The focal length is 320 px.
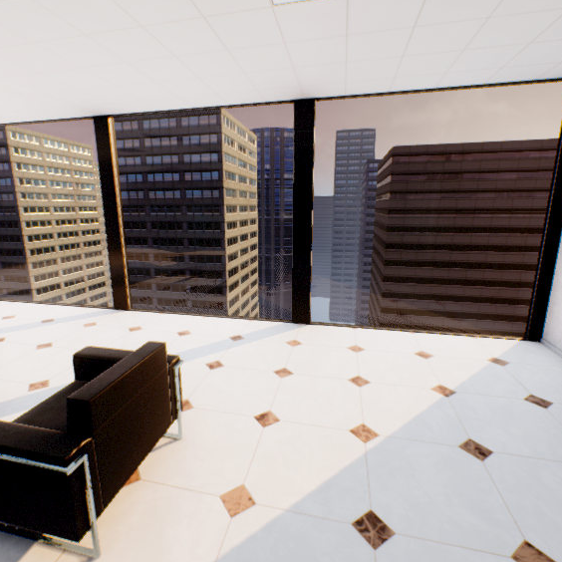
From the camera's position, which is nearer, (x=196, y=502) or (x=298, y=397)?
(x=196, y=502)

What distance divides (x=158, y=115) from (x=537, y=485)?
244ft

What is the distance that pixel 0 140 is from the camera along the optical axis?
70.2m

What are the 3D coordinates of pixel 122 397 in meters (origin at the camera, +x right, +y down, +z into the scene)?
(-0.86, 0.62, 1.67)

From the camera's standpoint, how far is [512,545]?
1.68m

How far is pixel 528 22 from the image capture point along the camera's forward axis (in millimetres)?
2446

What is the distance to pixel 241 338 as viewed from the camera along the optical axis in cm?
414

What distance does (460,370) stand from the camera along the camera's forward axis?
11.2ft

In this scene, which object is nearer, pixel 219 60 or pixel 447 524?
pixel 447 524

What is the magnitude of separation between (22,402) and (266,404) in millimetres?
2152

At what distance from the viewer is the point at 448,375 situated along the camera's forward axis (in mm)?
3321

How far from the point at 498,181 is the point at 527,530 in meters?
63.9

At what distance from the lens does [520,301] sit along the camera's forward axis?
56.6 metres

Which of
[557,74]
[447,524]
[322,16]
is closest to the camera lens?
[447,524]

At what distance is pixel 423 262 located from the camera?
57919 mm

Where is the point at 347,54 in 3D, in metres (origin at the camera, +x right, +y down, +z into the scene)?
(0.58, -2.04, 2.86)

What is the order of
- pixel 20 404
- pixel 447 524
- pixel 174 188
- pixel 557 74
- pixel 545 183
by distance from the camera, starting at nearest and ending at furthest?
pixel 447 524 < pixel 20 404 < pixel 557 74 < pixel 545 183 < pixel 174 188

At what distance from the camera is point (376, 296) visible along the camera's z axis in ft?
229

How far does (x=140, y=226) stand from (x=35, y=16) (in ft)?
240

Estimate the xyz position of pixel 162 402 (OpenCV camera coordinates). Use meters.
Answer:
(-0.79, 0.80, 2.09)

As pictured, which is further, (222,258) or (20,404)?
(222,258)

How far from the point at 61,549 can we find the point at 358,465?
1.71 m

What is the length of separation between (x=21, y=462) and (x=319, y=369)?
2548 mm
